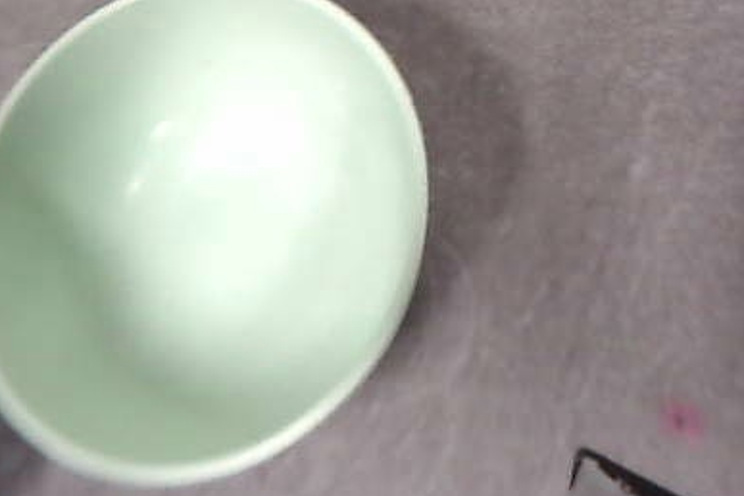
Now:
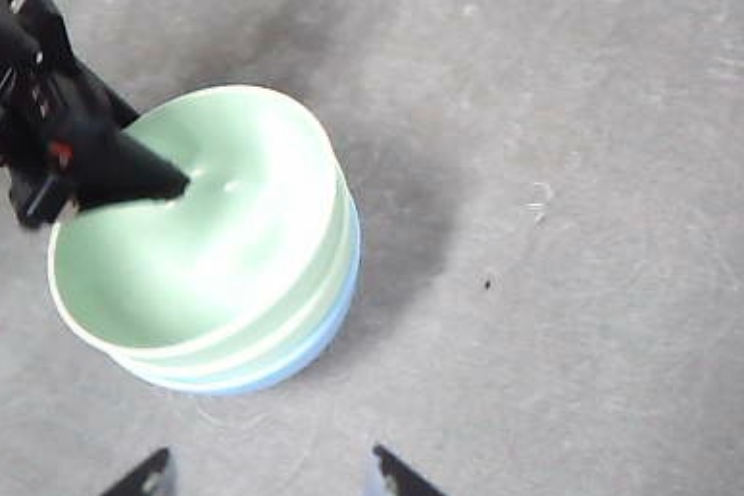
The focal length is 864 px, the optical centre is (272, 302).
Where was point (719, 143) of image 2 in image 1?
[403, 54]
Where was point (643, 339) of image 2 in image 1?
[360, 395]
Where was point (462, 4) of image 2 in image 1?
out of view
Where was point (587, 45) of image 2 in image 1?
out of view
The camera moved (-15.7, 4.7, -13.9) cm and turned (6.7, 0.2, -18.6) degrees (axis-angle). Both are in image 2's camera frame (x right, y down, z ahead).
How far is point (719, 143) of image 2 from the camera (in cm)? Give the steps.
Same point in image 1: (403, 54)
Lens distortion: small
With the camera's turn undone = (403, 54) rotated by (-6.7, -0.2, 18.6) degrees = (452, 211)
Parallax in x = 452 − 719 = -267 px
Pixels from centre = 452 − 272 = 180 px
Depth = (focal length × move right − pixels from centre × move ahead) / parallax = (864 × (-15.7) − 180 × (-13.9)) / (-267) = (-13564.8 − (-2502)) / (-267) = -11062.8 / (-267) = 41.4 cm
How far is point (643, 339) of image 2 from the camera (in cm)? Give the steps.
Same point in image 1: (360, 395)
Lens distortion: small
With the camera's turn undone = (360, 395) rotated by (-6.7, -0.2, 18.6) degrees = (307, 521)
Parallax in x = 307 − 643 = -336 px
Pixels from centre = 307 − 272 = 35 px
Depth = (focal length × move right − pixels from centre × move ahead) / parallax = (864 × (-15.7) − 35 × (-13.9)) / (-336) = (-13564.8 − (-486.5)) / (-336) = -13078.3 / (-336) = 38.9 cm
